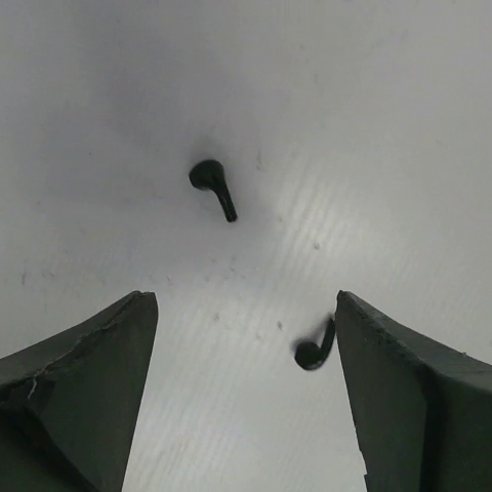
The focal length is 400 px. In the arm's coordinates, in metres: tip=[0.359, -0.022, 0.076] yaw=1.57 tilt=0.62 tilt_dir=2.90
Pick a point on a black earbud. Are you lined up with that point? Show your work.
Black earbud: at (312, 356)
Spot straight below the gripper: (226, 255)
Gap right in the picture ≈ 0.046 m
Gap up in the picture ≈ -0.058 m
Picture right, in the arm's axes = (cos(yaw), sin(yaw)) = (cos(1.57), sin(1.57)) = (0.001, 1.000)
Picture up, in the arm's axes = (-sin(yaw), cos(yaw)) = (-1.000, 0.001)
Move = gap right × picture right + gap up × picture up = 0.046 × (0.001, 1.000) + (-0.058) × (-1.000, 0.001) = (0.058, 0.046) m
Goal = tip + move = (0.359, -0.022) + (0.058, 0.046) = (0.417, 0.024) m
Distance to move = √(0.058² + 0.046²) = 0.074 m
Lined up (within 0.02 m)? 0.074 ≥ 0.02, so no
